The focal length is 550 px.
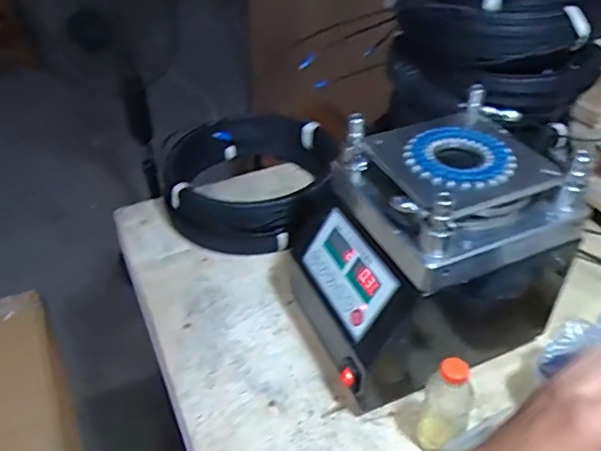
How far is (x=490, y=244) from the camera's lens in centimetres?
58.0

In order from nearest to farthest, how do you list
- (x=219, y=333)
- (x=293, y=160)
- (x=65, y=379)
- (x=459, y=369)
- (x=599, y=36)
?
1. (x=459, y=369)
2. (x=219, y=333)
3. (x=599, y=36)
4. (x=293, y=160)
5. (x=65, y=379)

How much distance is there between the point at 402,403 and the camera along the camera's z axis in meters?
0.69

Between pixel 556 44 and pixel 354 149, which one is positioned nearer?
pixel 354 149

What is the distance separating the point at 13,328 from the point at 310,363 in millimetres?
1023

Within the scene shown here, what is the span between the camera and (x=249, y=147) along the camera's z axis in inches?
43.49

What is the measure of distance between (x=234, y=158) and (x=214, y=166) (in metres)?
0.04

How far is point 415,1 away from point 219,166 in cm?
47.1

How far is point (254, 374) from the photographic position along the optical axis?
734mm

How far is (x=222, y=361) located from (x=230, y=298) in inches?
4.57

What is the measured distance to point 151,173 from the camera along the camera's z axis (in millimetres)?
1799

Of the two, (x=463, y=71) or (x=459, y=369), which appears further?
(x=463, y=71)

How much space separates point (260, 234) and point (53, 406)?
1.02 meters

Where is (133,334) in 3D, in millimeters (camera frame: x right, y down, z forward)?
(-508, 331, 1672)

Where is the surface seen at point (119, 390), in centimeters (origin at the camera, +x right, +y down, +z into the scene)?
(-54.2, 49.6, 165.4)

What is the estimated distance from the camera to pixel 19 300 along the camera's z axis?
1018 millimetres

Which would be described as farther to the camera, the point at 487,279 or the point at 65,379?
the point at 65,379

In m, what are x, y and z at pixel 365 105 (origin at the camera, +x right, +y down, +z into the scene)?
(0.180, -0.335, 1.539)

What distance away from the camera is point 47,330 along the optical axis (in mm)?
1491

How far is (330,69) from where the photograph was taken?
1.45 metres

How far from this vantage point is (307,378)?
72.3 cm

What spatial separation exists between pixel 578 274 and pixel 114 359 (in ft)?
4.33

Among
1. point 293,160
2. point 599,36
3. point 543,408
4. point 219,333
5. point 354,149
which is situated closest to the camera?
point 543,408
